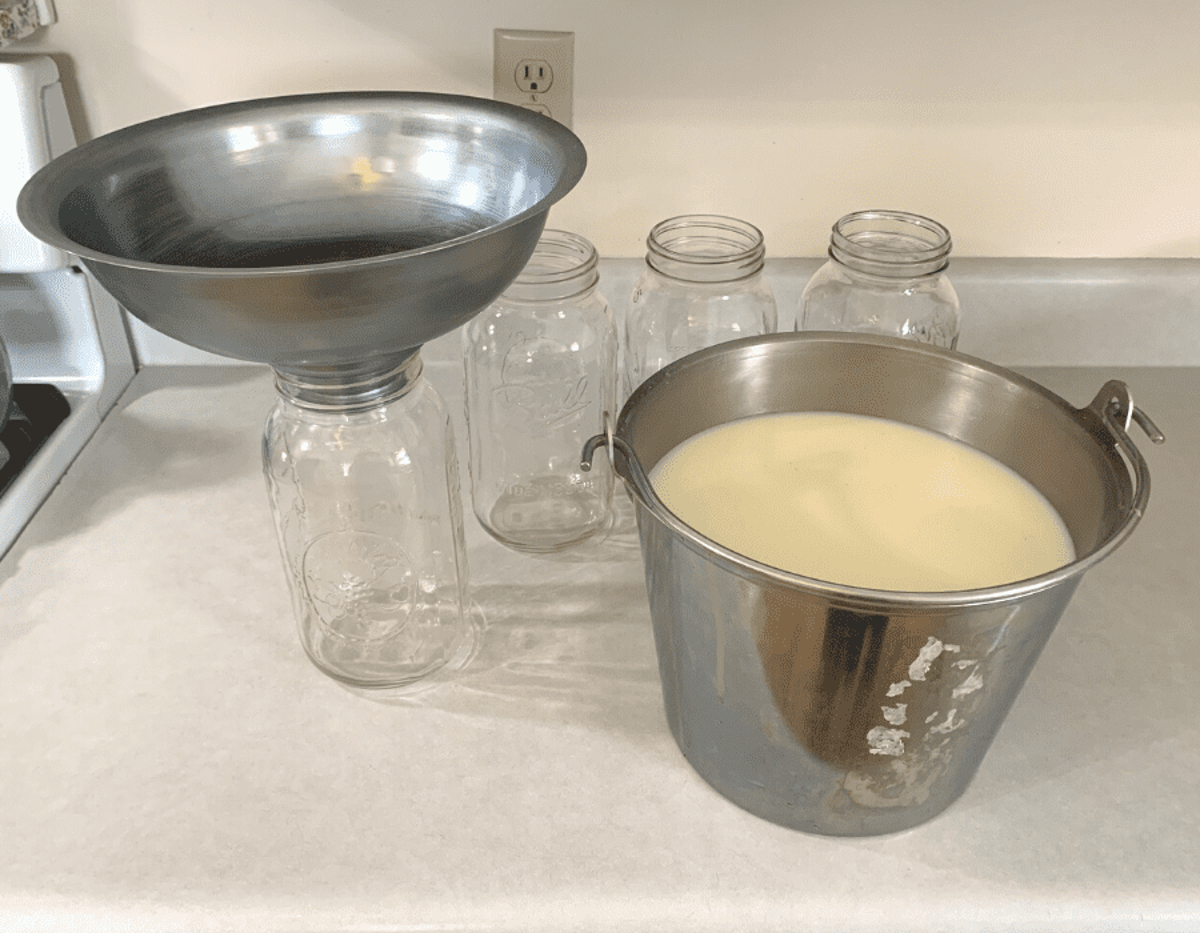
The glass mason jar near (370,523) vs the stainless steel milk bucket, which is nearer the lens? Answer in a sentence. The stainless steel milk bucket sits closer.
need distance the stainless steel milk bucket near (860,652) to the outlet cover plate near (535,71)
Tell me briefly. approx 57.2cm
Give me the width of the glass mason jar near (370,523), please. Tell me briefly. Looks like 12.5cm.
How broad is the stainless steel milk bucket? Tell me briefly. Probably around 28.5cm.
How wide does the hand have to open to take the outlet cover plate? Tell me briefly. Maybe 7.5cm.
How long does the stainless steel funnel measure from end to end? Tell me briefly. Around 33.4cm, longest side.
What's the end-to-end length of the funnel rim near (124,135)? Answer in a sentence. That's around 32.7cm.
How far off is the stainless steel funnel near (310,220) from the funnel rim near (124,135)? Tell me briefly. 12.4cm or so.
